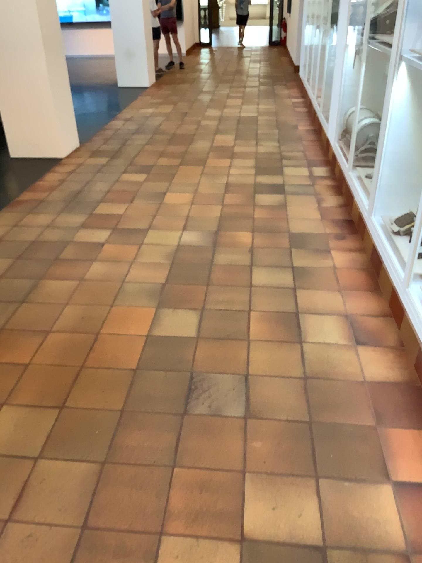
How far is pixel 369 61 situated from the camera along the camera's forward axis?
3.44 meters

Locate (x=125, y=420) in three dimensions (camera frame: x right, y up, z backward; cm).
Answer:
(-34, -58, -188)

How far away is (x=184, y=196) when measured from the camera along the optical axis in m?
4.00

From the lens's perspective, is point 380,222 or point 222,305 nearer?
point 222,305

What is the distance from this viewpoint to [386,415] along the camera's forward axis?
1.88 meters

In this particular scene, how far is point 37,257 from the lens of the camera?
310cm

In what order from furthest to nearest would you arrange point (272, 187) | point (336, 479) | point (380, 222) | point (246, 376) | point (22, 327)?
1. point (272, 187)
2. point (380, 222)
3. point (22, 327)
4. point (246, 376)
5. point (336, 479)

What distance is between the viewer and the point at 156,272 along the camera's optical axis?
2885 millimetres

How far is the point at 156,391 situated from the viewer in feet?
6.61

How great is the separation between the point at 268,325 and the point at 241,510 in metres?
1.02

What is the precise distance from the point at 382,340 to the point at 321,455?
78 cm

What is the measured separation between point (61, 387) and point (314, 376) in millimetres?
1108

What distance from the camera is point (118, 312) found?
8.28ft

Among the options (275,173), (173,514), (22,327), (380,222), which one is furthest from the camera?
(275,173)

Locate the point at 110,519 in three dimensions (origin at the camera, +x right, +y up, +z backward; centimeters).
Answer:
(-32, -79, -153)

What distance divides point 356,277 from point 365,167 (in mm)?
1308

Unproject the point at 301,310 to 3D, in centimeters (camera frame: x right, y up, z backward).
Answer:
(49, -19, -252)

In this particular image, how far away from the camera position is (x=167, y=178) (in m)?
4.38

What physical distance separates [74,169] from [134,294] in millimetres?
2543

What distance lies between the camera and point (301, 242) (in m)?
3.23

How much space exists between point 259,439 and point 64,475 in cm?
72

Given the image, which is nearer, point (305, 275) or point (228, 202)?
point (305, 275)

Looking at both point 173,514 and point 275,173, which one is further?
point 275,173
